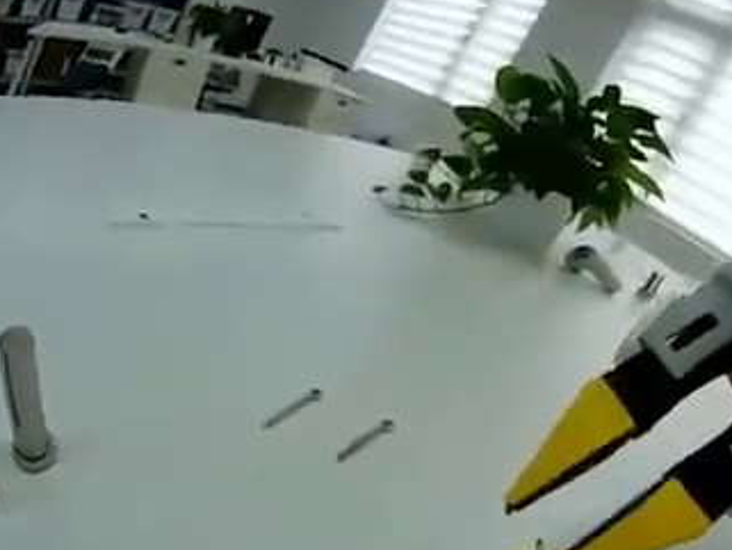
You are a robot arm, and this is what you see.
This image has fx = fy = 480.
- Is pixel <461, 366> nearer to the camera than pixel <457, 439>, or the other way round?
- pixel <457, 439>
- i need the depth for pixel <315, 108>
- 319.0 centimetres
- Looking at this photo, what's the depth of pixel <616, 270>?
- 106.7 centimetres
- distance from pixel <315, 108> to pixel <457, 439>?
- 317.1 centimetres
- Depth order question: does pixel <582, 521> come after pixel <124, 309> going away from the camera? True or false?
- false
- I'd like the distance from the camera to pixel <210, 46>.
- 303.8 centimetres
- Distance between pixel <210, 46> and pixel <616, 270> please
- 310.1 centimetres
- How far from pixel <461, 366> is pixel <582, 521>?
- 17.4 centimetres
